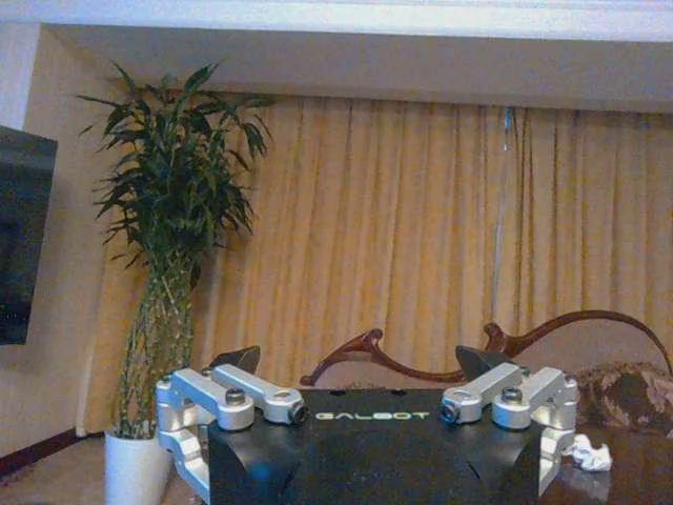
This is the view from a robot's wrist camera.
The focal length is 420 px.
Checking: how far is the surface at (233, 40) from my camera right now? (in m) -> 2.067 metres
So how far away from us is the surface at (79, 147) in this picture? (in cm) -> 238.7 centimetres
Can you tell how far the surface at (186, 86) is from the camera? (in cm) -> 192.8 centimetres
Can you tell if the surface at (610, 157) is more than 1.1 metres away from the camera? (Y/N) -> Y
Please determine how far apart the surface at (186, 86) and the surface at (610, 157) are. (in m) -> 2.492 metres
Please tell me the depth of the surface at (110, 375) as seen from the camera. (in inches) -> 102.1 inches
